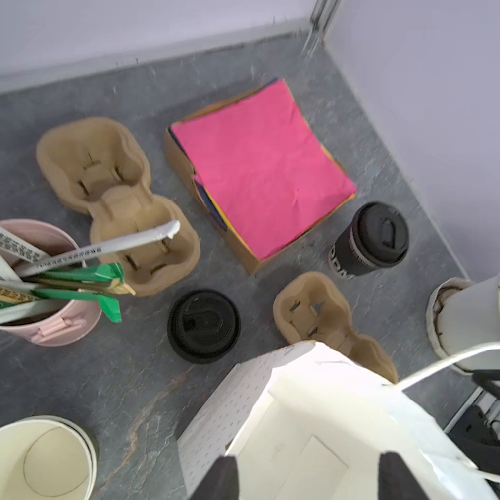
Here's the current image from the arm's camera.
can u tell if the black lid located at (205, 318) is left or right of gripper left
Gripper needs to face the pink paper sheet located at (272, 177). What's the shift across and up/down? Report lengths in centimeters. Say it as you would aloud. four centimetres left; zero centimetres up
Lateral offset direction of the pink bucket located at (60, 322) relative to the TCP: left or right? left
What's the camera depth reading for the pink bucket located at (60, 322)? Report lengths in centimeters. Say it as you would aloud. thirty centimetres
